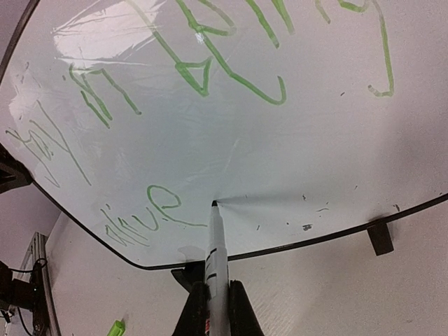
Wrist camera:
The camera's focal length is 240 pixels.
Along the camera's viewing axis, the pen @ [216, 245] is 0.104 meters out.
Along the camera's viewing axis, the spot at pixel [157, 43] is 0.082 meters out.
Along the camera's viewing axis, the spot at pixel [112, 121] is 0.111 meters out.
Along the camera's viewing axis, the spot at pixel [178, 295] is 0.212 meters out.
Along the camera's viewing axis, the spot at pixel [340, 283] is 0.139 meters out.
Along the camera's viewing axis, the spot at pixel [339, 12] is 0.063 meters out.
